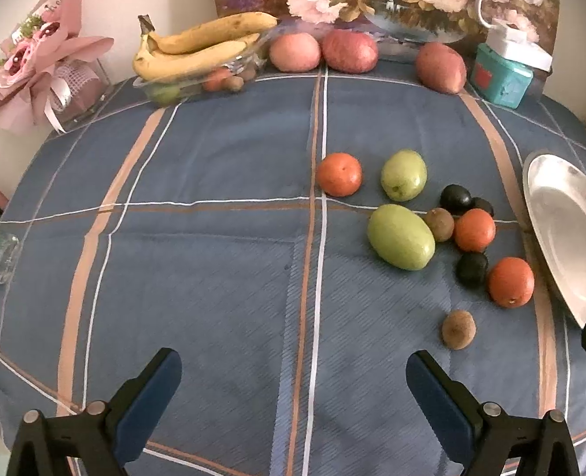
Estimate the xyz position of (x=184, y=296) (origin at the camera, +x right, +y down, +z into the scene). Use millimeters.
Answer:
(-83, 43, 191)

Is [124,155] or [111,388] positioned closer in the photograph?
[111,388]

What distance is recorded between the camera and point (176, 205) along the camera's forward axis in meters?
0.24

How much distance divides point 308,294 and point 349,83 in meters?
0.28

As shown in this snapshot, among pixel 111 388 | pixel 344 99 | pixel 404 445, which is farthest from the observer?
pixel 344 99

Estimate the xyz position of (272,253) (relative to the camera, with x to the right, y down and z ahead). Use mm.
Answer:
(-15, 12, 202)

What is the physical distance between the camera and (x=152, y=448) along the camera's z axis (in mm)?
132

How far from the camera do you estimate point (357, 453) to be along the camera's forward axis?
4.99 inches

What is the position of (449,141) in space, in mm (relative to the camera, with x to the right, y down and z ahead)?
(168, -110, 247)

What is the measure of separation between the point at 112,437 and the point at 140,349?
0.15 meters

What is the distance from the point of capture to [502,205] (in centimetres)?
20.6

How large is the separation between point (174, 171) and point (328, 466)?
29.3 centimetres

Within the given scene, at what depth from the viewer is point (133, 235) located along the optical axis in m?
0.23

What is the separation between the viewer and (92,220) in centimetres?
24.5

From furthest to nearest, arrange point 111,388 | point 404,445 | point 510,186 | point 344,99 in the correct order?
point 344,99 > point 510,186 > point 111,388 > point 404,445

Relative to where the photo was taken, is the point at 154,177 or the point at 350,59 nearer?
the point at 154,177

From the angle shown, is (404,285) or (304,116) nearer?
(404,285)

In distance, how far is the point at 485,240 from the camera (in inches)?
6.55

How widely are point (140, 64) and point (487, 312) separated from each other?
1.615ft

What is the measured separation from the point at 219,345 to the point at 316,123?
0.766ft

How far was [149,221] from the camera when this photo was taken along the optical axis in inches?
9.11

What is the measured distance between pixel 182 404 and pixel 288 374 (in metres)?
0.08

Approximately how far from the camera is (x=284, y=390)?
6.02 inches
